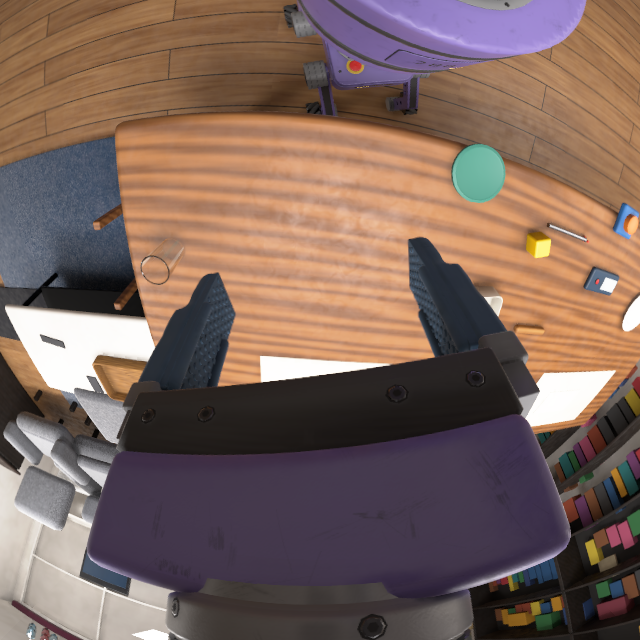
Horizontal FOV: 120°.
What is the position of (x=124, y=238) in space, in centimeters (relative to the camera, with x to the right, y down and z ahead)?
(-98.1, -40.9, 127.8)

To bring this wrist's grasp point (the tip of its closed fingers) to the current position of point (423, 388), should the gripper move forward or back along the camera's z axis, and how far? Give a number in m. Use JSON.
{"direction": "back", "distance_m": 0.092}

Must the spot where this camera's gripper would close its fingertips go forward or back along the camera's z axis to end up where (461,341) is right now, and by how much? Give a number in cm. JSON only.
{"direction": "back", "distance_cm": 6.9}

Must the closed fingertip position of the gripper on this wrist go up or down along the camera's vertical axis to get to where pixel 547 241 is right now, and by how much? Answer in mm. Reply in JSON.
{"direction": "up", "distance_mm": 152}

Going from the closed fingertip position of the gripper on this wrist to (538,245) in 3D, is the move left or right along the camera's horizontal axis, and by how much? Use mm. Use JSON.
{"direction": "right", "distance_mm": 480}

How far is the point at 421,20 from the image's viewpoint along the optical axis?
6.54 inches

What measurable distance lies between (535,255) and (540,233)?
5.7 centimetres

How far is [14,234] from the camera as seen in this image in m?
1.163

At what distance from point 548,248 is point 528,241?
51mm

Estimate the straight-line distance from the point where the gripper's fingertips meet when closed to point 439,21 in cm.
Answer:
27.0

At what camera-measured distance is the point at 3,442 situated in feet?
5.639

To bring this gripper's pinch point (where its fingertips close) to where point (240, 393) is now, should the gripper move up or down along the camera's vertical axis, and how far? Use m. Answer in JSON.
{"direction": "down", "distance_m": 0.039}

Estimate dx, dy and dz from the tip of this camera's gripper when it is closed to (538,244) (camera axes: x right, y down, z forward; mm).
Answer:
(479, -143, 381)

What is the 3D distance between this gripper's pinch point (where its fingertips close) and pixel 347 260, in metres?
0.479

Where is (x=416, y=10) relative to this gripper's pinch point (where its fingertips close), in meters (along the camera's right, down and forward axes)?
(0.087, -0.252, 0.008)

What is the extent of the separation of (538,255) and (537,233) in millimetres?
53

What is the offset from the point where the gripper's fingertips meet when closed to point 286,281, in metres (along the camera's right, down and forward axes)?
(-0.069, -0.061, 0.493)

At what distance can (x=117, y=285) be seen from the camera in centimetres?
144.3

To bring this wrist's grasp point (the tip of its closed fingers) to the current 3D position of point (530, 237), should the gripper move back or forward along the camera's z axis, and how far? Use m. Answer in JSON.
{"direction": "forward", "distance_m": 0.401}

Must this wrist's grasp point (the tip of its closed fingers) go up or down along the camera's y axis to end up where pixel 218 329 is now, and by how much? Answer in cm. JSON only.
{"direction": "down", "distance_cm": 2.6}
